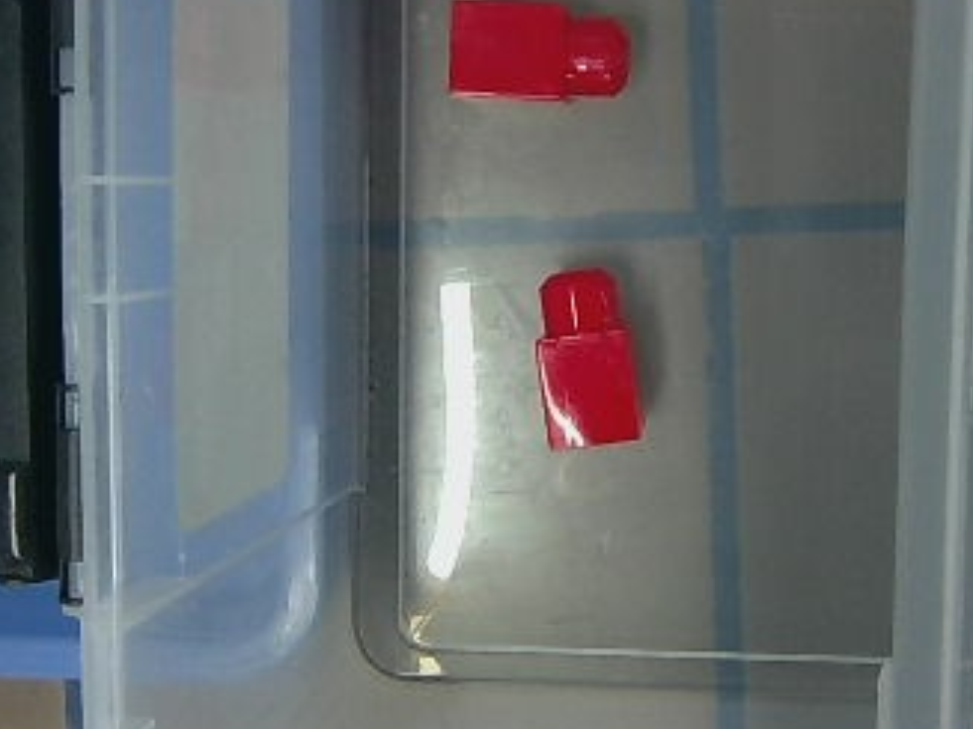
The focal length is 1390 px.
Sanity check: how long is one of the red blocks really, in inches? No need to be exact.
2 inches

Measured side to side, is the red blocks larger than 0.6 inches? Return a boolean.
true

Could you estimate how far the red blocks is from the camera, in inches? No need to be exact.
17 inches

